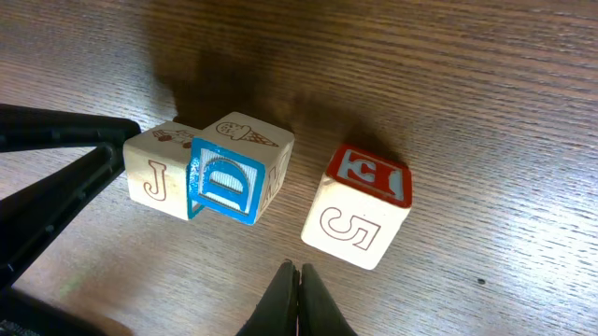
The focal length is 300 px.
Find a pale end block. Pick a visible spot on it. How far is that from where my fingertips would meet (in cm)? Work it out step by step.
Where the fingertips would meet: at (295, 278), depth ≈ 9.5 cm
Pale end block: at (156, 152), depth ≈ 11.9 cm
Ahead = object depth - fingertip depth = 11.9 - 9.5 = 2.4 cm
Right of the fingertips ≈ -5.5 cm
Down from the fingertips ≈ -4.1 cm
Distance = √(ahead² + right² + down²) = √(2.4² + (-5.5)² + (-4.1)²) = 7.3 cm
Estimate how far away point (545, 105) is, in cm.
9.6
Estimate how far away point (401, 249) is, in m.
0.138
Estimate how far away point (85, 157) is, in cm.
12.2
